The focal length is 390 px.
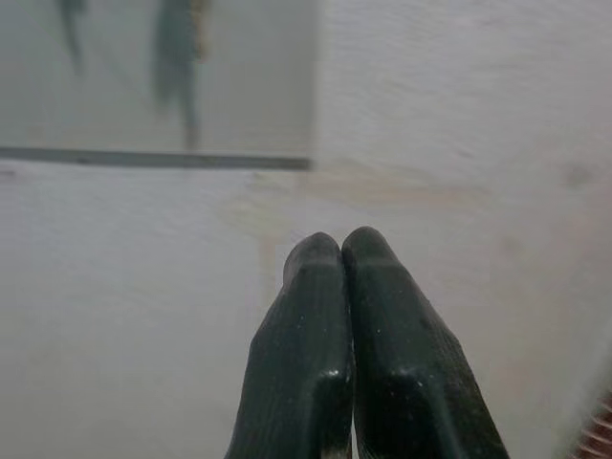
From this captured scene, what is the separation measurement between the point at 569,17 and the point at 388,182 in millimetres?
144

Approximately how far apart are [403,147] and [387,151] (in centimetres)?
1.1

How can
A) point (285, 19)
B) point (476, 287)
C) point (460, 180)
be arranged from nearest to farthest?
point (285, 19) < point (460, 180) < point (476, 287)

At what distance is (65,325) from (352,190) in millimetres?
303

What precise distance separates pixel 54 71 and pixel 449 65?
251mm

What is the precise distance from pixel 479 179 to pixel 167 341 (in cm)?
31.4

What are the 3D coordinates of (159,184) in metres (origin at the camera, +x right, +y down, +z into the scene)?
(-0.109, -0.032, 0.289)

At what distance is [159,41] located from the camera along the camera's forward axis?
23.4 cm

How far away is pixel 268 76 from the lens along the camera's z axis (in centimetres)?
24.4

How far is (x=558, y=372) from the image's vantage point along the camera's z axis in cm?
38.5

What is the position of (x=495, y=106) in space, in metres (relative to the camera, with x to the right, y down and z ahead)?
(0.126, -0.080, 0.256)

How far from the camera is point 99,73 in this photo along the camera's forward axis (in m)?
0.246

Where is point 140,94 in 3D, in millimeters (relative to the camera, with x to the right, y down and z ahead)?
(-108, -87, 252)

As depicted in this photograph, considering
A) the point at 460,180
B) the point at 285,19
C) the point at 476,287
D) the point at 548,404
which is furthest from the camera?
the point at 548,404

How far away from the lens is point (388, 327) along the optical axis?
0.206 ft

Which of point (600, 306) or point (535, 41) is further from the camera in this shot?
point (600, 306)

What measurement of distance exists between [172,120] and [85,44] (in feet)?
0.214

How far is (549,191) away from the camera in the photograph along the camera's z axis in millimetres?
287

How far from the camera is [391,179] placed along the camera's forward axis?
28.4 cm

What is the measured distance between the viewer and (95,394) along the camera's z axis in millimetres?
422

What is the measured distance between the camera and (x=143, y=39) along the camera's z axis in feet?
0.768

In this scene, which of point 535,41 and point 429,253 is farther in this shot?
point 429,253

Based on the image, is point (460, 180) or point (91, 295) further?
point (91, 295)
